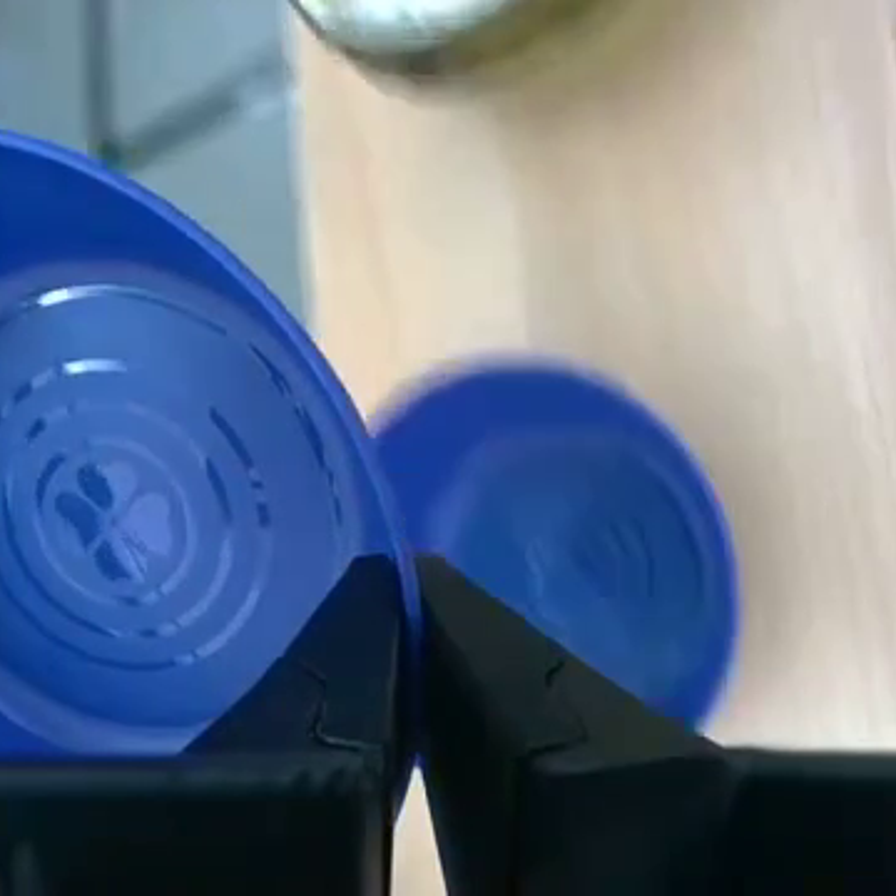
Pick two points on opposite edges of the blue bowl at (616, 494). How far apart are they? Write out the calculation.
Physical size ≈ 10.5 cm
Edge pixels: (412, 396), (734, 616)
Size in pixels = √((734 - 412)² + (616 - 396)²) = 390 px
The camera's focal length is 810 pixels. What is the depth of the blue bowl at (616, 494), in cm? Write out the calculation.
Distance from the camera = focal length · physical size / size in pixels = 810 · 10.5 / 390 = 21.8 cm
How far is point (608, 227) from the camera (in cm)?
25.5
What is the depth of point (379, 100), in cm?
31.7
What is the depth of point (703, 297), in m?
0.24
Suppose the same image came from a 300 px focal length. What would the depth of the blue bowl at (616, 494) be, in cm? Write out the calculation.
Distance from the camera = focal length · physical size / size in pixels = 300 · 10.5 / 390 = 8.1 cm
